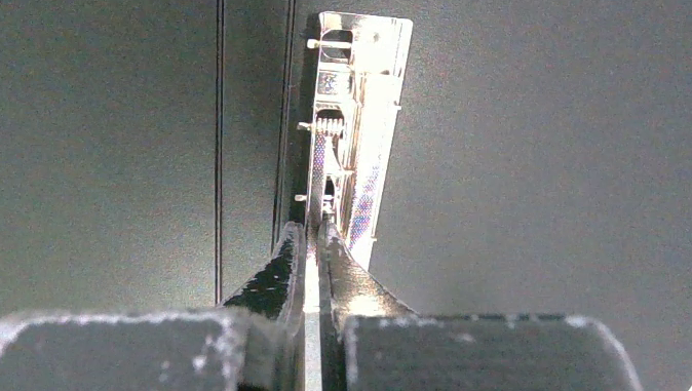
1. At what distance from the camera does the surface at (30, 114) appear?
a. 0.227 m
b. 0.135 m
b
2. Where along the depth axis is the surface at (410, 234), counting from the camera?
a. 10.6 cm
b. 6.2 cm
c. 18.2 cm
c
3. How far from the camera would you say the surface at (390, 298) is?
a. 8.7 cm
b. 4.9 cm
a
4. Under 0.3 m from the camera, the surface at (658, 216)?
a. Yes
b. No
a
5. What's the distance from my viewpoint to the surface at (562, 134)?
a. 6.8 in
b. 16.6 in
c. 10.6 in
a
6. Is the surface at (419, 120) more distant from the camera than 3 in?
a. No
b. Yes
b
